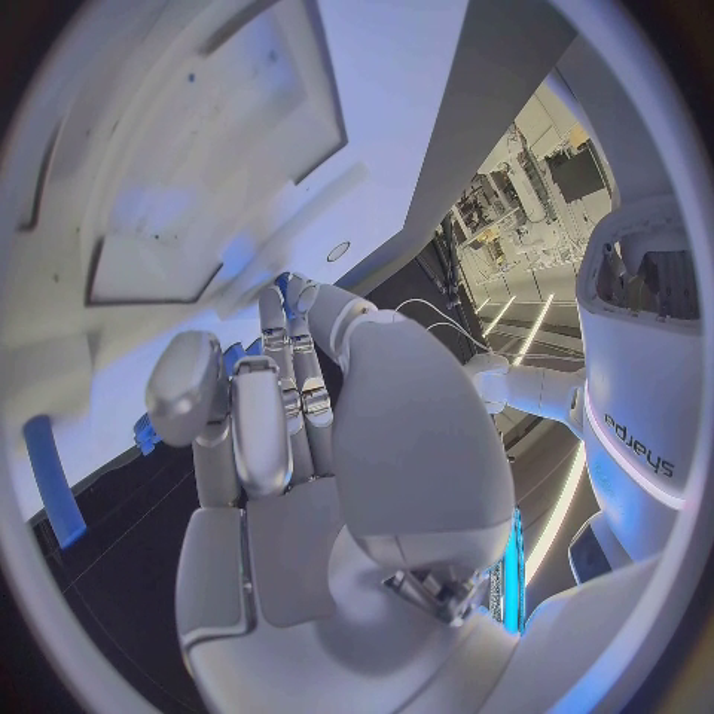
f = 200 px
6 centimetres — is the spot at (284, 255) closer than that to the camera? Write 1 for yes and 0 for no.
0

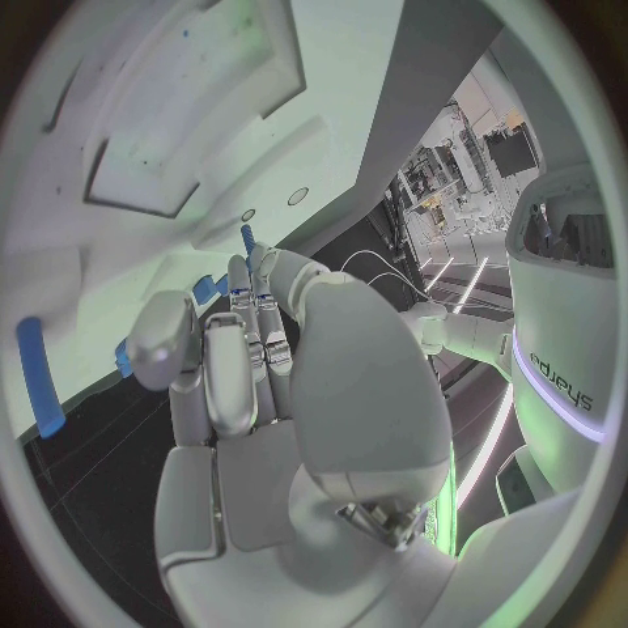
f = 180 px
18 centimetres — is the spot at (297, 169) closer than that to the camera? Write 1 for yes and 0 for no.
1

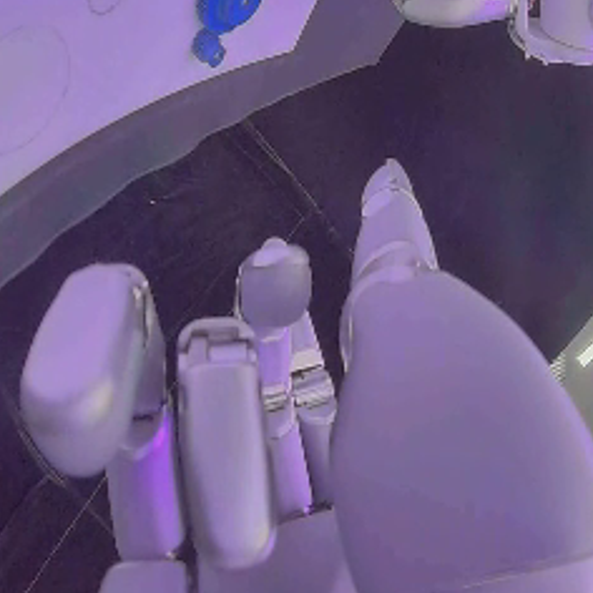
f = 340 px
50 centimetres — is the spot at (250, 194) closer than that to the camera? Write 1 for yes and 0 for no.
0

